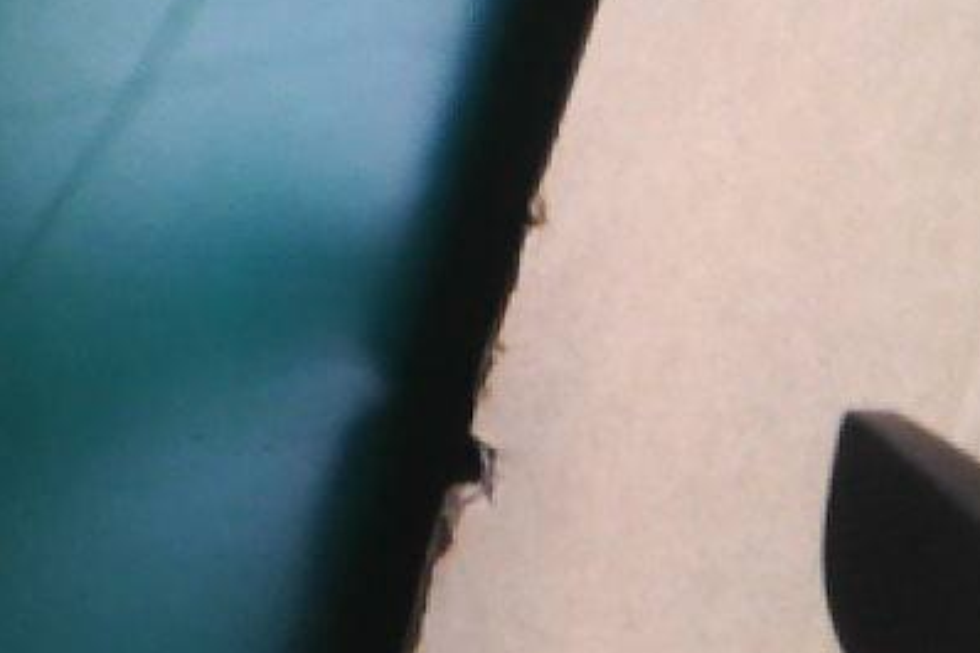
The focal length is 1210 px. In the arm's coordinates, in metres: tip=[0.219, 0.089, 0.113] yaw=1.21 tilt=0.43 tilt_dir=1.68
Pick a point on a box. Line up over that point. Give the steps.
Box: pixel (831, 112)
Going straight down, the gripper lands at: (266, 392)
Error right in the image ≈ 0.090 m
Error up in the image ≈ 0.031 m
Image right, in the arm's axes = (cos(yaw), sin(yaw)) = (cos(1.21), sin(1.21)) = (0.353, 0.936)
Image up, in the arm's axes = (-sin(yaw), cos(yaw)) = (-0.936, 0.353)
Move = error right × image right + error up × image up = 0.090 × (0.353, 0.936) + 0.031 × (-0.936, 0.353) = (0.003, 0.095) m
Target = tip + move = (0.219, 0.089) + (0.003, 0.095) = (0.222, 0.184) m
Length of the move = √(0.003² + 0.095²) = 0.095 m
Already lined up (within 0.02 m)? 0.095 ≥ 0.02, so no
